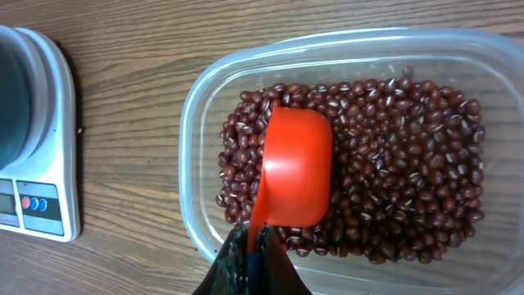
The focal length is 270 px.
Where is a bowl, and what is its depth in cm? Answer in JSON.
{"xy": [483, 65], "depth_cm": 15.5}
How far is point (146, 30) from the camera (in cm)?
24.6
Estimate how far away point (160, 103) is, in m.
0.242
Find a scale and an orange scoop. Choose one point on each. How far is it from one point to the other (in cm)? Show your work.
Scale: pixel (38, 197), depth ~ 27.5 cm
Orange scoop: pixel (291, 203), depth ~ 11.9 cm
Difference in the image plane ~ 24.7 cm
Depth difference = 27.5 - 11.9 = 15.6 cm
Straight-line distance = sqrt(difference in the image plane**2 + depth difference**2) = sqrt(24.7**2 + 15.6**2) = 29.2 cm
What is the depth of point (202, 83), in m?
0.137
